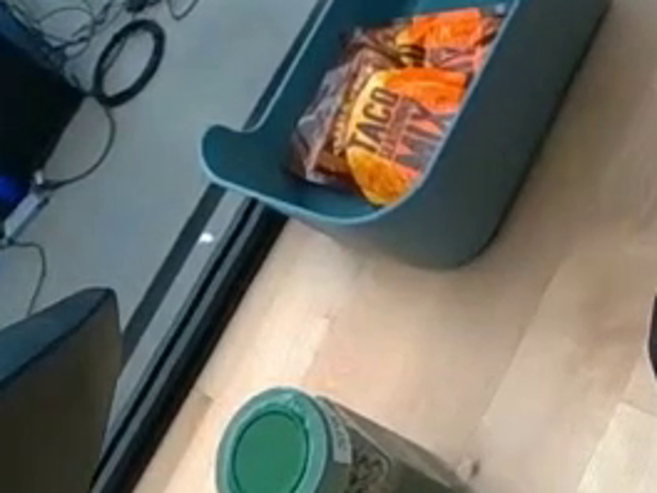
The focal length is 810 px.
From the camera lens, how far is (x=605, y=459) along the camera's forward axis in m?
0.31

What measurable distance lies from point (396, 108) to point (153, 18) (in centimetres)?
221.8

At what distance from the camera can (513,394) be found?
0.34 meters

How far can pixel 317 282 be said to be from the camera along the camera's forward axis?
423 mm

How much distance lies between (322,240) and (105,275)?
1683 millimetres

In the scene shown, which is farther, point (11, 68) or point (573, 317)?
point (11, 68)

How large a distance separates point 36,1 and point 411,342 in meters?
3.01

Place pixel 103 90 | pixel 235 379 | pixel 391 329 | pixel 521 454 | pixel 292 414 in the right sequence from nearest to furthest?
1. pixel 292 414
2. pixel 521 454
3. pixel 391 329
4. pixel 235 379
5. pixel 103 90

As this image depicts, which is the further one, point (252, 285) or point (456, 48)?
point (252, 285)

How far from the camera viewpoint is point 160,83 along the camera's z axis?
2.25 meters

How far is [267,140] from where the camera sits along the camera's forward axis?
424mm

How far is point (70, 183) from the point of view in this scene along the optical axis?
2298 millimetres

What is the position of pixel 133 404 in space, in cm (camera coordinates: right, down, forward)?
(-10.5, 8.4, 43.4)

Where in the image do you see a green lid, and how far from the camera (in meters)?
[324, 484], 0.247 meters

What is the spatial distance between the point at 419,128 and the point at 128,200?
1799 millimetres

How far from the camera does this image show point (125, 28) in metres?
2.50

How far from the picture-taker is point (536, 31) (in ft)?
1.10

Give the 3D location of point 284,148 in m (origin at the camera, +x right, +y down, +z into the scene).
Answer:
(-0.024, -0.053, 0.432)
